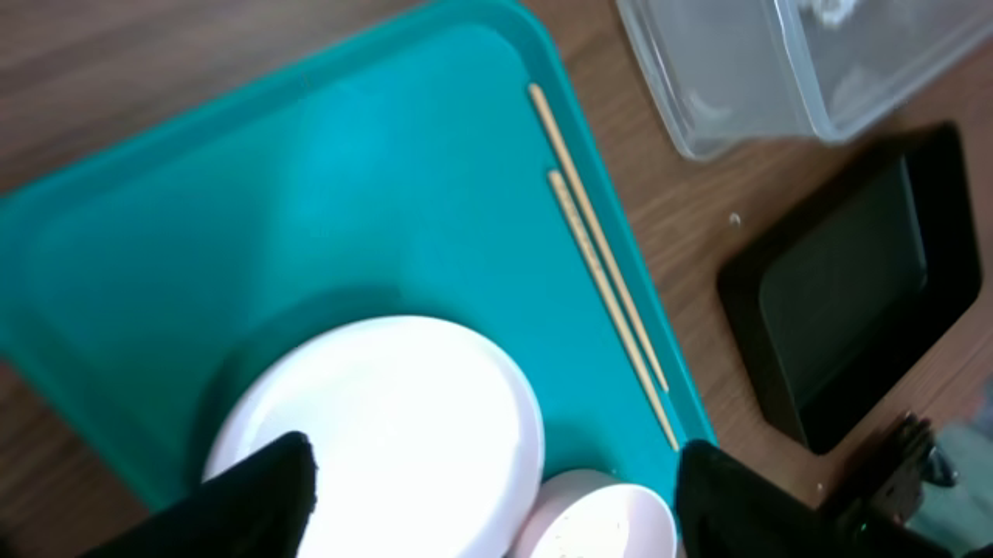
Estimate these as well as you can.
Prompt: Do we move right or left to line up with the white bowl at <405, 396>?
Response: Left.

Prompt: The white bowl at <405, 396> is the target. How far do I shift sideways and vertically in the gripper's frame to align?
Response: You'd move 5.3 cm left and 11.6 cm down.

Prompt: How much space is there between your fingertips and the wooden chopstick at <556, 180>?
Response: I estimate 24.5 cm.

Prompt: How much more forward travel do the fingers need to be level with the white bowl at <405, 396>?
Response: That'd be 16.1 cm.

